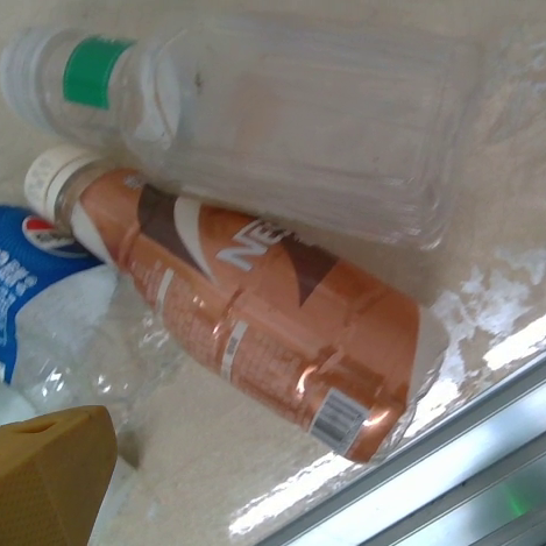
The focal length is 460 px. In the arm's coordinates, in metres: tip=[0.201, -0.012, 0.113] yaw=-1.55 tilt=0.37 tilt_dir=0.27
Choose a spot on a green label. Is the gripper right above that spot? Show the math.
Green label: pixel (91, 63)
Spot straight below the gripper: (355, 365)
Error right in the image ≈ -0.089 m
Error up in the image ≈ 0.094 m
Image right, in the arm's axes = (cos(yaw), sin(yaw)) = (cos(-1.55), sin(-1.55)) = (0.021, -1.000)
Image up, in the arm's axes = (-sin(yaw), cos(yaw)) = (1.000, 0.021)
Move = error right * image right + error up * image up = -0.089 * (0.021, -1.000) + 0.094 * (1.000, 0.021) = (0.092, 0.091) m
Target = tip + move = (0.201, -0.012) + (0.092, 0.091) = (0.293, 0.079) m
Distance to move = sqrt(0.092^2 + 0.091^2) = 0.129 m
Lined up (within 0.02 m)? 0.129 >= 0.02, so no
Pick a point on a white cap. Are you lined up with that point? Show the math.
White cap: pixel (59, 162)
Spot straight below the gripper: (355, 365)
Error right in the image ≈ -0.114 m
Error up in the image ≈ 0.063 m
Image right, in the arm's axes = (cos(yaw), sin(yaw)) = (cos(-1.55), sin(-1.55)) = (0.021, -1.000)
Image up, in the arm's axes = (-sin(yaw), cos(yaw)) = (1.000, 0.021)
Move = error right * image right + error up * image up = -0.114 * (0.021, -1.000) + 0.063 * (1.000, 0.021) = (0.061, 0.115) m
Target = tip + move = (0.201, -0.012) + (0.061, 0.115) = (0.262, 0.103) m
Distance to move = sqrt(0.061^2 + 0.115^2) = 0.130 m
Lined up (within 0.02 m)? 0.130 >= 0.02, so no
